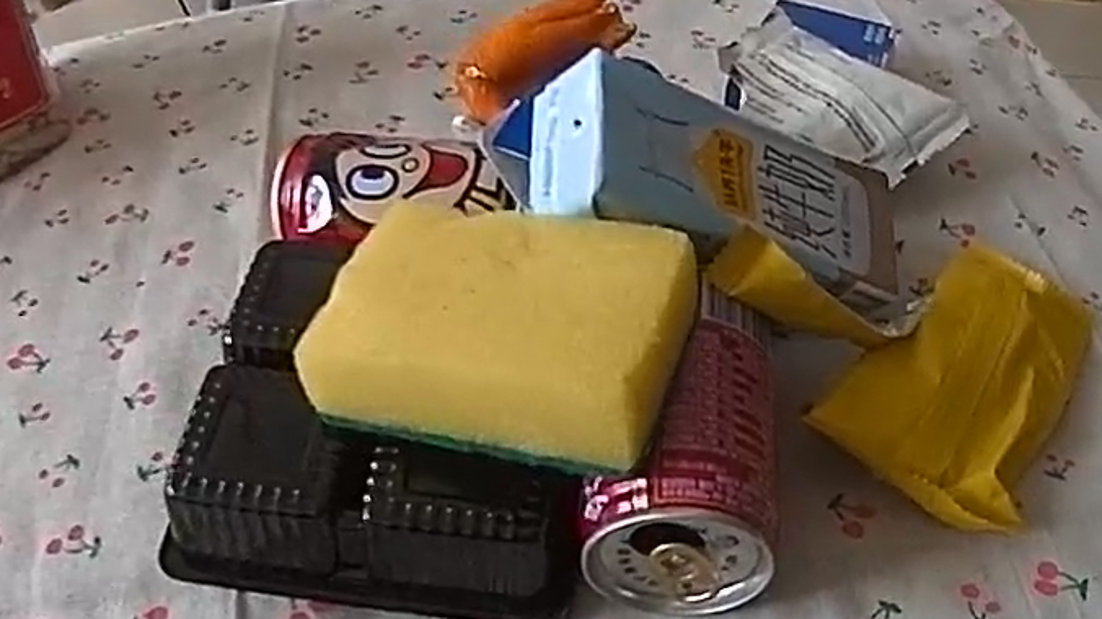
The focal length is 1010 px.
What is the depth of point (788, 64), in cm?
37.4
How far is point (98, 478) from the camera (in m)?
0.280
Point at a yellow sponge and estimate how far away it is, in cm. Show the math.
Location: (498, 339)
Endpoints: (332, 292), (678, 363)
Apparent span = √((678 - 332)² + (363 - 292)²) = 353 px
Actual span ≈ 8.7 cm
Distance from the camera = focal length · actual span / apparent span = 1010 · 8.7 / 353 = 24.9 cm
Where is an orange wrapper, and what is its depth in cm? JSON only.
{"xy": [538, 39], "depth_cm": 32.6}
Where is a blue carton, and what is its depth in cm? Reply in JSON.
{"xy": [709, 194], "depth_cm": 27.2}
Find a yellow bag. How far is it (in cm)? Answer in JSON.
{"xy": [965, 383], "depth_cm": 28.9}
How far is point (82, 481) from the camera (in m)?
0.279
